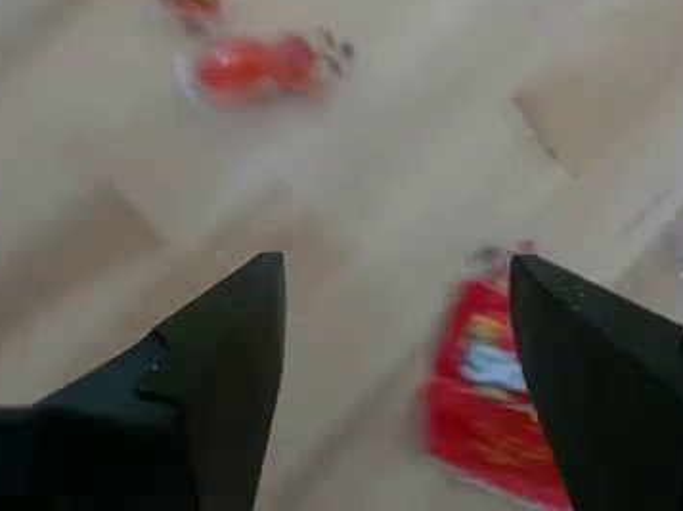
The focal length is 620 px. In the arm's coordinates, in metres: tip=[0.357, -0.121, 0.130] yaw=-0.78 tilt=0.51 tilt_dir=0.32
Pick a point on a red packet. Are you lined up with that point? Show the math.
Red packet: pixel (494, 395)
Spot straight below the gripper: (287, 256)
Error right in the image ≈ 0.078 m
Error up in the image ≈ -0.053 m
Image right, in the arm's axes = (cos(yaw), sin(yaw)) = (cos(-0.78), sin(-0.78)) = (0.711, -0.703)
Image up, in the arm's axes = (-sin(yaw), cos(yaw)) = (0.703, 0.711)
Move = error right × image right + error up × image up = 0.078 × (0.711, -0.703) + (-0.053) × (0.703, 0.711) = (0.018, -0.093) m
Goal = tip + move = (0.357, -0.121) + (0.018, -0.093) = (0.375, -0.214) m
Length of the move = √(0.018² + (-0.093)²) = 0.095 m
Lined up (within 0.02 m)? 0.095 ≥ 0.02, so no
